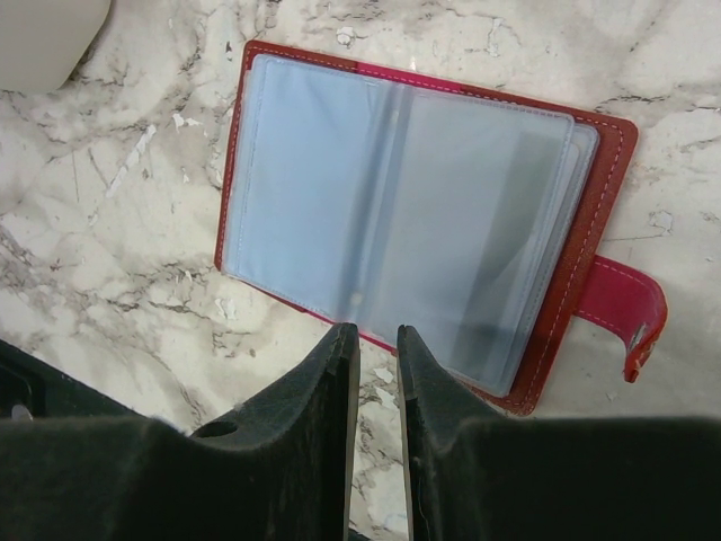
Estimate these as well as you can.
Input: Compared with the point at column 293, row 230, is the point at column 543, row 259 closer to the camera?
A) Yes
B) No
Output: A) Yes
Input: the depth at the point at column 294, row 215?
A) 11.3 cm
B) 20.5 cm
Output: B) 20.5 cm
Input: What's farther from the viewpoint: the point at column 274, row 467 or the point at column 272, row 109?
A) the point at column 274, row 467
B) the point at column 272, row 109
Output: B) the point at column 272, row 109
Input: Guess how far the point at column 186, row 230 is from the lens.
A) 25.3 cm
B) 7.0 cm
C) 13.3 cm
Output: A) 25.3 cm
